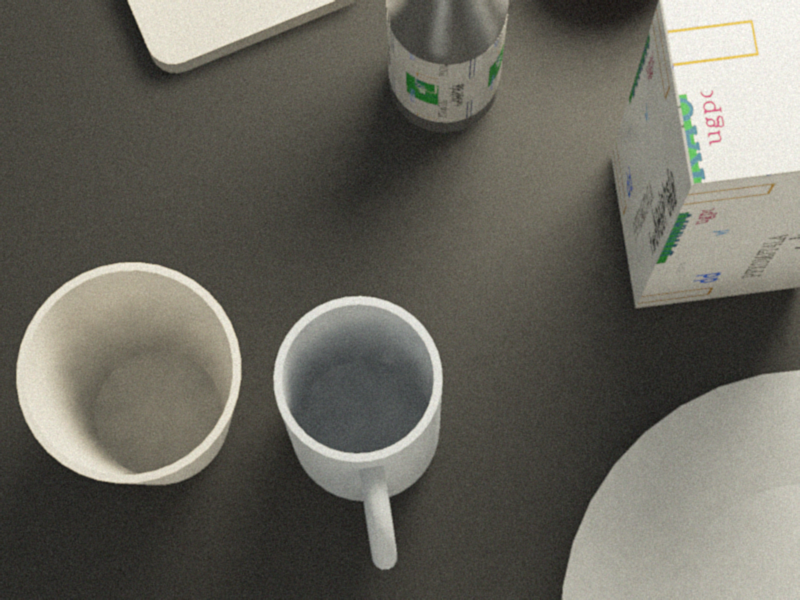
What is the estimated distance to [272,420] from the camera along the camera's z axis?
0.904 meters

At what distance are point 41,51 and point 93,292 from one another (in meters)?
0.166

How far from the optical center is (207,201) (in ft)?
3.044

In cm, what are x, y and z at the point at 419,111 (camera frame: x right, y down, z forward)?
(0.9, -8.5, 91.3)

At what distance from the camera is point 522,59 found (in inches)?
37.10

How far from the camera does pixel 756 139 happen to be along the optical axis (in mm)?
730

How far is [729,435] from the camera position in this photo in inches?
34.91

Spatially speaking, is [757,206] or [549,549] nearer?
[757,206]

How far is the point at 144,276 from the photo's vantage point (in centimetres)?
82.4

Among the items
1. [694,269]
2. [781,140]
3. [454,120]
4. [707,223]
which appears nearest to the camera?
[781,140]

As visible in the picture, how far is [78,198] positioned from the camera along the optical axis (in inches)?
36.57

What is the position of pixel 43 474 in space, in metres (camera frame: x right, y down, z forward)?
(-0.158, 0.077, 0.900)

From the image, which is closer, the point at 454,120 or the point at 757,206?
the point at 757,206

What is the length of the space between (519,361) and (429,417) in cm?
12.9

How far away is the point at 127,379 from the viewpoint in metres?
0.905

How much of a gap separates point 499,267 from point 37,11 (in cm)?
24.8

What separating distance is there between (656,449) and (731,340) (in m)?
0.067

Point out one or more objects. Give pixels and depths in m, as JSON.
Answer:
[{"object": "mug", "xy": [361, 404], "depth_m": 0.902}]
